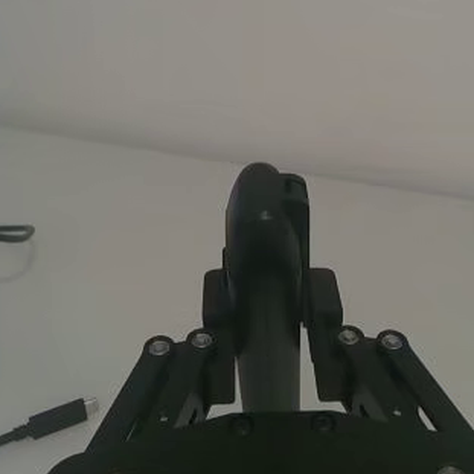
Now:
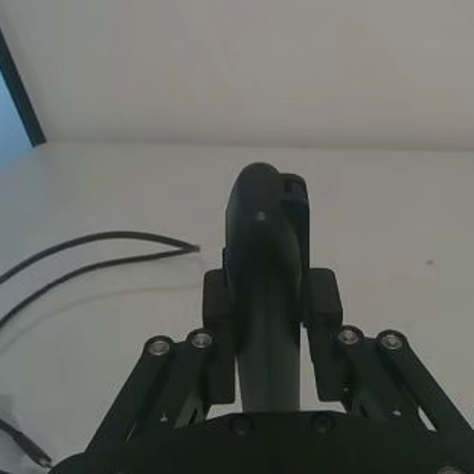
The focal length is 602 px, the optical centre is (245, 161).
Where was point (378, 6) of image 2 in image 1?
[263, 15]
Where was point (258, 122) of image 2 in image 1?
[118, 117]
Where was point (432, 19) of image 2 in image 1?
[313, 36]
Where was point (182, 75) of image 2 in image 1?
[41, 53]
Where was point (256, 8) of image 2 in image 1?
out of view
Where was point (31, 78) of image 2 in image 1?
out of view
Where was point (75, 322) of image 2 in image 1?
out of view
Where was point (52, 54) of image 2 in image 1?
out of view
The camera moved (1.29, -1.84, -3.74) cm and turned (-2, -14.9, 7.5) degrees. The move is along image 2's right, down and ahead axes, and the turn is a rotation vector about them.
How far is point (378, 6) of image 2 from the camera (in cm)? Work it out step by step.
Same point in image 1: (263, 15)
Lens distortion: small
With the camera's turn undone = (263, 15) rotated by (2, 14.9, -7.5) degrees = (403, -25)
Shift in y = -25 - 6 = -31 px
Pixels from centre = -25 - 161 = -186 px
Depth = (focal length * move down - pixels from centre * move ahead) / shift = (602 * (-1.84) - (-186) * (-3.74)) / (-31) = (-1107.68 - 695.64) / (-31) = -1803.32 / (-31) = 58.2 cm
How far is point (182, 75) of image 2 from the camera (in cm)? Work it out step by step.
Same point in image 1: (41, 53)
Lens distortion: small
With the camera's turn undone = (41, 53) rotated by (2, 14.9, -7.5) degrees = (191, 54)
Shift in y = 54 - 75 = -21 px
Pixels from centre = 54 - 161 = -107 px
Depth = (focal length * move down - pixels from centre * move ahead) / shift = (602 * (-1.84) - (-107) * (-3.74)) / (-21) = (-1107.68 - 400.18) / (-21) = -1507.86 / (-21) = 71.8 cm
